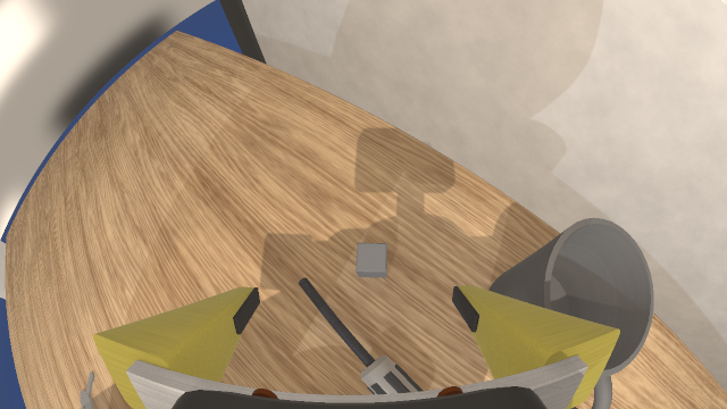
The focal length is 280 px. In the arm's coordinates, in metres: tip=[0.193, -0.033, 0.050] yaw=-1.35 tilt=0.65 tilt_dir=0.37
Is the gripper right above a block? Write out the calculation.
Block: at (372, 260)
Where the gripper would land if lowered straight down: (368, 311)
Error right in the picture ≈ 0.005 m
Error up in the picture ≈ 0.030 m
Picture right, in the arm's axes = (cos(yaw), sin(yaw)) = (cos(-1.35), sin(-1.35)) = (0.219, -0.976)
Picture up, in the arm's axes = (-sin(yaw), cos(yaw)) = (0.976, 0.219)
Move = error right · picture right + error up · picture up = 0.005 · (0.219, -0.976) + 0.030 · (0.976, 0.219) = (0.030, 0.002) m
Target = tip + move = (0.193, -0.033) + (0.030, 0.002) = (0.223, -0.031) m
Length of the move = √(0.030² + 0.002²) = 0.030 m
Lined up (within 0.02 m)? 0.030 ≥ 0.02, so no
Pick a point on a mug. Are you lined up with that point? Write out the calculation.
Mug: at (591, 288)
Where the gripper would land if lowered straight down: (368, 311)
Error right in the picture ≈ 0.144 m
Error up in the picture ≈ -0.007 m (measured parallel to the ground, though from here the point appears above the landing spot)
Picture right, in the arm's axes = (cos(yaw), sin(yaw)) = (cos(-1.35), sin(-1.35)) = (0.219, -0.976)
Picture up, in the arm's axes = (-sin(yaw), cos(yaw)) = (0.976, 0.219)
Move = error right · picture right + error up · picture up = 0.144 · (0.219, -0.976) + (-0.007) · (0.976, 0.219) = (0.025, -0.142) m
Target = tip + move = (0.193, -0.033) + (0.025, -0.142) = (0.218, -0.175) m
Length of the move = √(0.025² + (-0.142)²) = 0.144 m
Lined up (within 0.02 m)? 0.144 ≥ 0.02, so no
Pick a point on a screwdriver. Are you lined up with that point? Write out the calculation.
Screwdriver: at (377, 370)
Where the gripper would land if lowered straight down: (368, 311)
Error right in the picture ≈ 0.006 m
Error up in the picture ≈ -0.037 m
Picture right, in the arm's axes = (cos(yaw), sin(yaw)) = (cos(-1.35), sin(-1.35)) = (0.219, -0.976)
Picture up, in the arm's axes = (-sin(yaw), cos(yaw)) = (0.976, 0.219)
Move = error right · picture right + error up · picture up = 0.006 · (0.219, -0.976) + (-0.037) · (0.976, 0.219) = (-0.035, -0.014) m
Target = tip + move = (0.193, -0.033) + (-0.035, -0.014) = (0.158, -0.047) m
Length of the move = √((-0.035)² + (-0.014)²) = 0.038 m
Lined up (within 0.02 m)? 0.038 ≥ 0.02, so no
